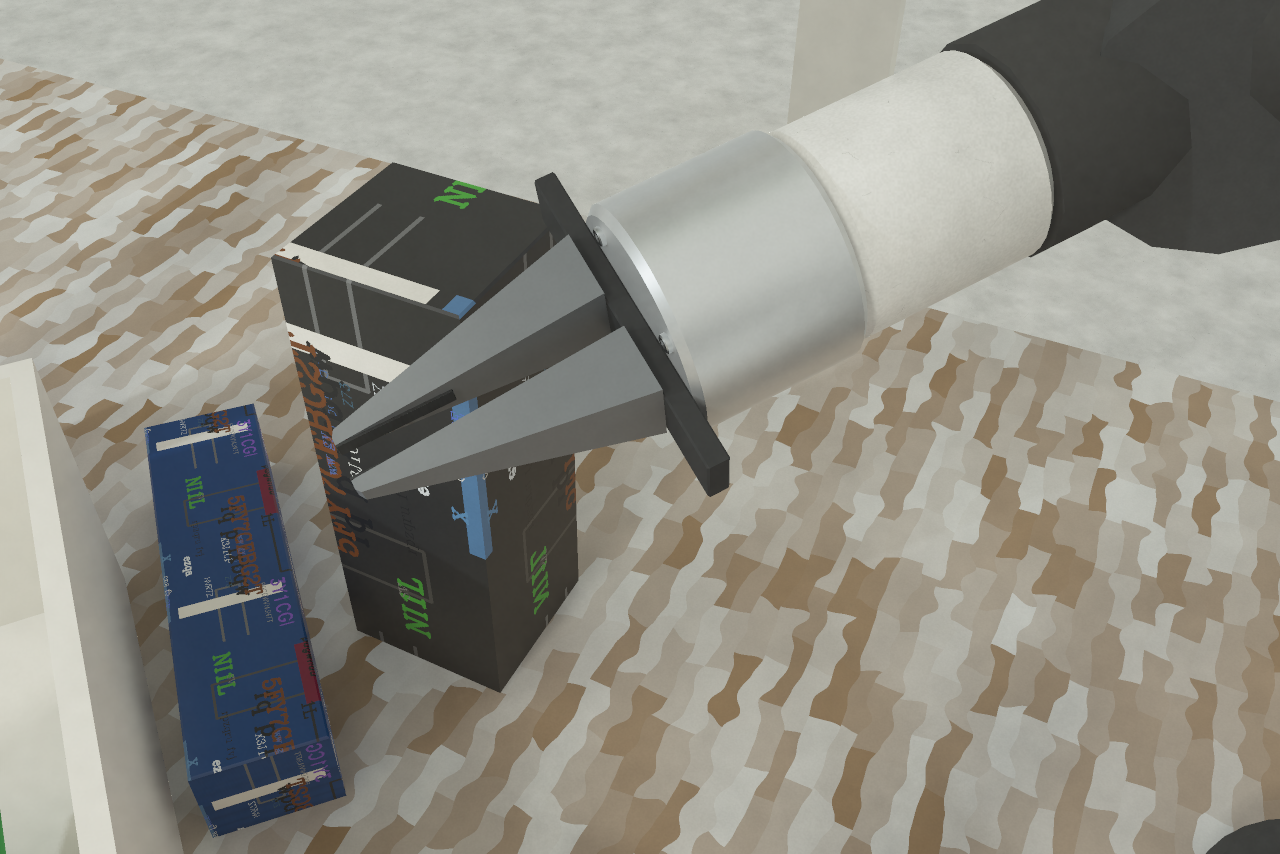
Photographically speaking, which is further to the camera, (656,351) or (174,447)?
(174,447)

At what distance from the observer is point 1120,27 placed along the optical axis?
0.287 metres

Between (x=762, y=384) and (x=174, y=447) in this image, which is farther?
(x=174, y=447)

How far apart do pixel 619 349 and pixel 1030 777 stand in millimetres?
263

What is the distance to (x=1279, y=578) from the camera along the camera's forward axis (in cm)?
51.6

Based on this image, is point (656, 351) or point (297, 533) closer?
point (656, 351)

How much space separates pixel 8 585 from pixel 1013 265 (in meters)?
1.665

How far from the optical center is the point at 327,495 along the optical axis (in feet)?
1.426

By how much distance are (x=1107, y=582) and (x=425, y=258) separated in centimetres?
32.6

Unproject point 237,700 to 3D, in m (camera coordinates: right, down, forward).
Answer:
(-0.140, 0.095, 0.418)

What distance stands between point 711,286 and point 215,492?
0.297m

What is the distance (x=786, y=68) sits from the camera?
237.3cm

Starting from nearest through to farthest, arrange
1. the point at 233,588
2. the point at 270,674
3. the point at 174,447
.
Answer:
the point at 270,674, the point at 233,588, the point at 174,447

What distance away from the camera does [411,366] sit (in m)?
0.292

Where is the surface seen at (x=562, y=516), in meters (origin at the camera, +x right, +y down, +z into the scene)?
(-0.030, 0.035, 0.468)

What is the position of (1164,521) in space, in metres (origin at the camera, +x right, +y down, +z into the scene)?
(0.236, 0.043, 0.540)

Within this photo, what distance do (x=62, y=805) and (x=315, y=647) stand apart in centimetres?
10.4

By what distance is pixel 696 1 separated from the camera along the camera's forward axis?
260.5 centimetres

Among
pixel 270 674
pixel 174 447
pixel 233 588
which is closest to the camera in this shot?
pixel 270 674

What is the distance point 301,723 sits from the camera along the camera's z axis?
16.19 inches

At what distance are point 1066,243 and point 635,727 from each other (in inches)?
65.88

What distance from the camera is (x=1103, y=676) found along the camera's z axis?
0.477 metres

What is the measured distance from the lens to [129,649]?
0.445m
